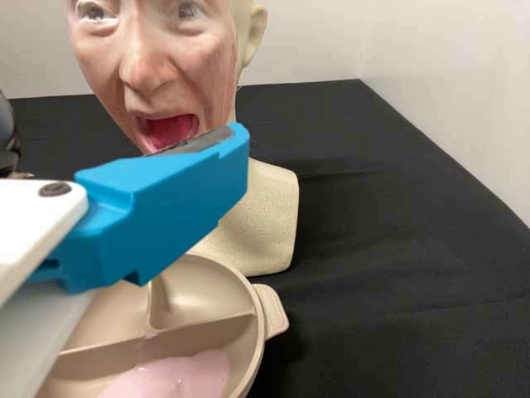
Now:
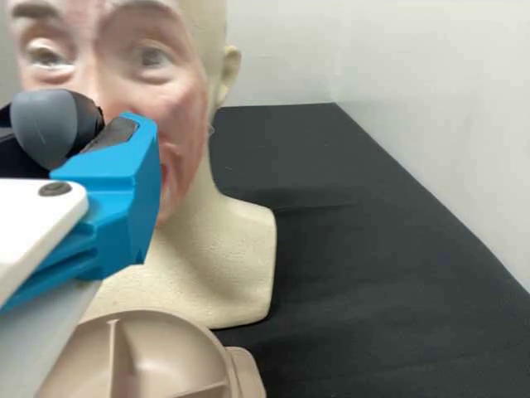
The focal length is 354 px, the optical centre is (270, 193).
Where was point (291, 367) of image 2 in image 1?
[311, 308]
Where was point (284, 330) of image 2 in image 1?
[305, 278]
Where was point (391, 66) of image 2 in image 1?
[417, 37]
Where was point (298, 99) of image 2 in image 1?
[323, 77]
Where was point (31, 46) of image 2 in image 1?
[80, 1]
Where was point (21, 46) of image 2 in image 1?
[71, 1]
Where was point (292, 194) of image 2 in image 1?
[315, 163]
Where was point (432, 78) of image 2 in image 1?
[458, 45]
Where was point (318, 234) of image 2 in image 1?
[339, 198]
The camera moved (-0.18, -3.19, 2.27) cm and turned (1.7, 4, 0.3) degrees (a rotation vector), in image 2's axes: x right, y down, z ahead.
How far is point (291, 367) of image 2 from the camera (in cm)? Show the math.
Same point in image 1: (311, 308)
Lens distortion: small
Without the rotation = (311, 308) rotated by (-1.7, -4, -0.3) degrees = (287, 319)
Parallax in y = 319 − 367 = -48 px
Pixels from centre = 319 − 193 = 126 px
Depth = (focal length × move down − pixels from centre × move ahead) ÷ parallax = (354 × (-3.19) − 126 × 2.27) ÷ (-48) = (-1129.26 − 286.02) ÷ (-48) = -1415.28 ÷ (-48) = 29.5 cm
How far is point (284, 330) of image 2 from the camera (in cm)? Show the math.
Same point in image 1: (305, 278)
Lens distortion: small
Without the rotation = (305, 278) rotated by (-1.7, -4, -0.3) degrees = (281, 289)
Parallax in y = 289 − 330 = -41 px
Pixels from centre = 289 − 193 = 96 px
Depth = (focal length × move down − pixels from centre × move ahead) ÷ parallax = (354 × (-3.19) − 96 × 2.27) ÷ (-41) = (-1129.26 − 217.92) ÷ (-41) = -1347.18 ÷ (-41) = 32.9 cm
